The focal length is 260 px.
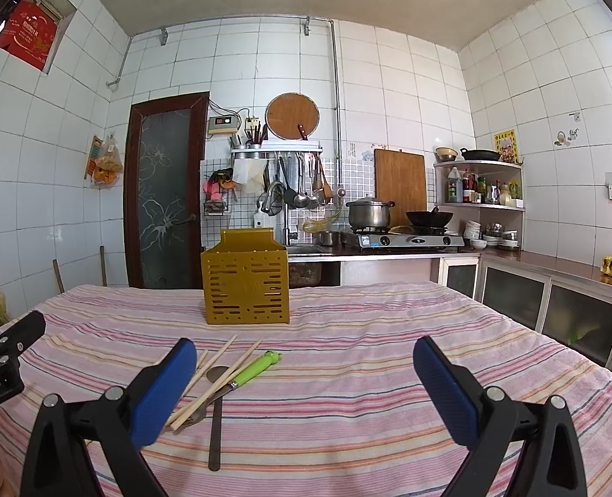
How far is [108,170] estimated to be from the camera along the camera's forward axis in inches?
57.62

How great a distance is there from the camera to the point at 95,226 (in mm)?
1505

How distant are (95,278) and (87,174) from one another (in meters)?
0.770

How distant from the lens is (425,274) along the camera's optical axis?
4.575 ft

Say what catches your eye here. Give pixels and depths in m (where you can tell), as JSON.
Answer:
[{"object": "counter", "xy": [559, 267]}, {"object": "gold perforated utensil holder", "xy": [245, 283], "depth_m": 0.445}, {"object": "stove", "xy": [401, 239], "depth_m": 1.361}, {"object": "green-handled fork", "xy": [256, 367], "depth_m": 0.291}, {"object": "metal spoon", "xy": [216, 412], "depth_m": 0.213}]

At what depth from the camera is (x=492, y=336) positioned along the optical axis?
0.319 metres

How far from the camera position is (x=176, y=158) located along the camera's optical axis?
1.637m

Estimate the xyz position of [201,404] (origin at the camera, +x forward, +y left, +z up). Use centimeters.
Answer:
(21.9, 10.7, -15.7)

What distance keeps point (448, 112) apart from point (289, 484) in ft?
8.460

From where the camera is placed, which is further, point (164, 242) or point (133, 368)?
point (164, 242)

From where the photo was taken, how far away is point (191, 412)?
0.202 meters

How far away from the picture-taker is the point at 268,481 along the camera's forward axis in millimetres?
134

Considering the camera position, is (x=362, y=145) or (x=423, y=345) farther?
(x=362, y=145)

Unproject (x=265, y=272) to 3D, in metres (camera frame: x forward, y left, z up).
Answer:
(0.447, 0.070, -0.041)

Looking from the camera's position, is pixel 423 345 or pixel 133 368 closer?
pixel 423 345

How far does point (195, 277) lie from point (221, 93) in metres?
1.360

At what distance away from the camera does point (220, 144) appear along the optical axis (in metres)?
1.649

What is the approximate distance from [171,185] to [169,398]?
6.204 ft
